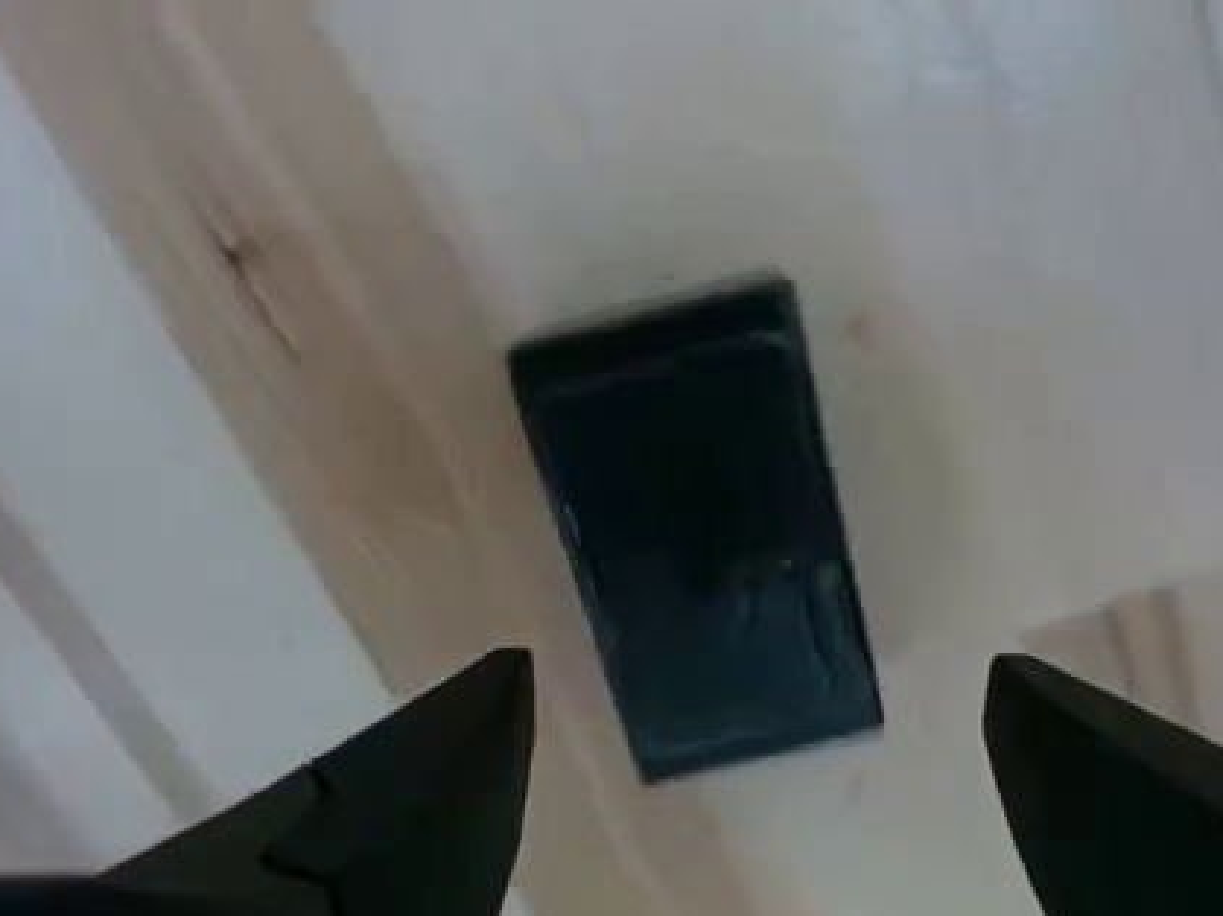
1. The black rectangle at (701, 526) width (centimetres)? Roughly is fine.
3 centimetres
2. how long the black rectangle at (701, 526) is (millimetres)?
60 millimetres
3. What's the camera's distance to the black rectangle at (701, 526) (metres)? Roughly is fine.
0.12 metres
